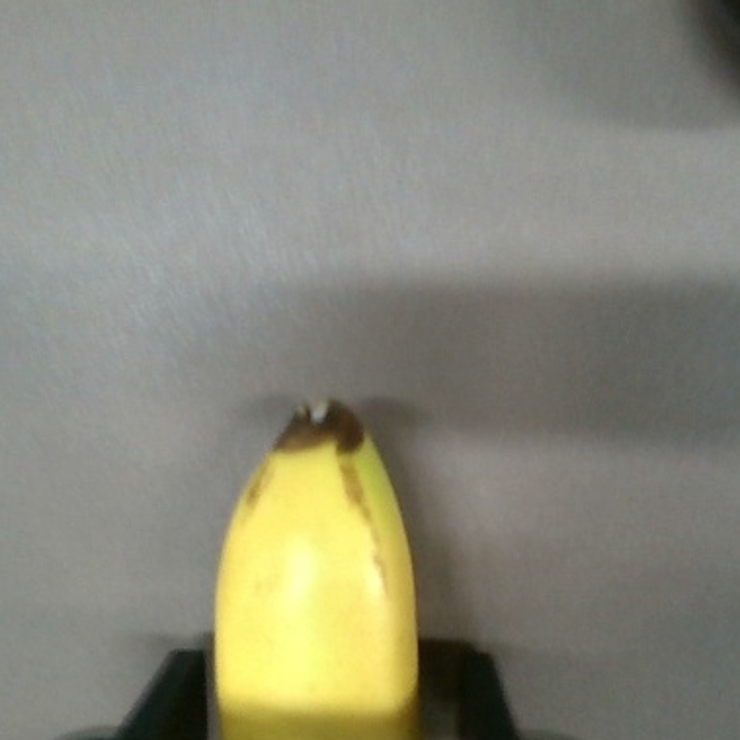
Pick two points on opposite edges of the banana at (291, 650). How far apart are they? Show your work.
Physical size ≈ 3.6 cm
Endpoints: (215, 657), (417, 641)
Size in pixels = √((417 - 215)² + (657 - 641)²) = 203 px
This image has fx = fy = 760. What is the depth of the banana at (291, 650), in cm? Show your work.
Distance from the camera = focal length · physical size / size in pixels = 760 · 3.6 / 203 = 13.5 cm
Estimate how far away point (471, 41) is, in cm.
14.0
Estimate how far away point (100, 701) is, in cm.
16.8
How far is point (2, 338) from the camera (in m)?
0.158
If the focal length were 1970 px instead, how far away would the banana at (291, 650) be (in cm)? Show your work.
Distance from the camera = focal length · physical size / size in pixels = 1970 · 3.6 / 203 = 34.9 cm
